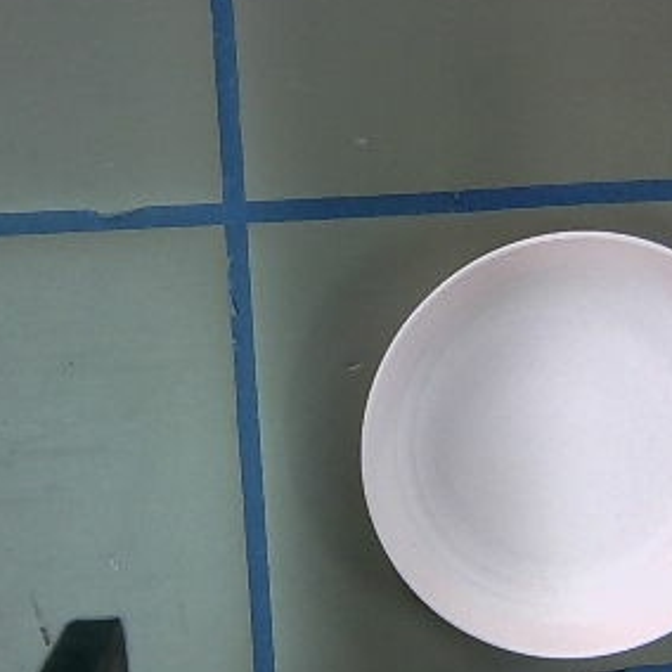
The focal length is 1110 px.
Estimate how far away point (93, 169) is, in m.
0.491
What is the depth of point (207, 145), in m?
0.493
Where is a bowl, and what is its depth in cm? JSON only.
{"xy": [578, 429], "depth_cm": 52.4}
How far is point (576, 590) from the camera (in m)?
0.532
